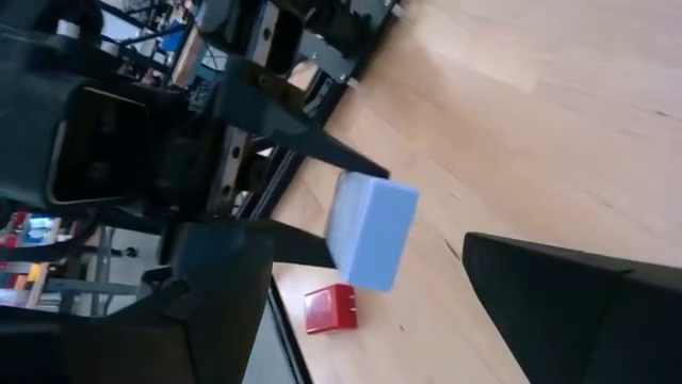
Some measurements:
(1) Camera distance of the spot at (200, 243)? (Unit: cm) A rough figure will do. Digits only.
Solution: 15
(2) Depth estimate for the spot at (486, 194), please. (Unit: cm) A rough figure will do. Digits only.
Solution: 30
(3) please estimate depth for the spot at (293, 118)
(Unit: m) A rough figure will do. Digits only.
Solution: 0.15
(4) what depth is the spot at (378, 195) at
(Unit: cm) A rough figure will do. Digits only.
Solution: 11
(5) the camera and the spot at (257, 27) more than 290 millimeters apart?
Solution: No
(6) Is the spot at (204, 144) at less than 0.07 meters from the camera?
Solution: No
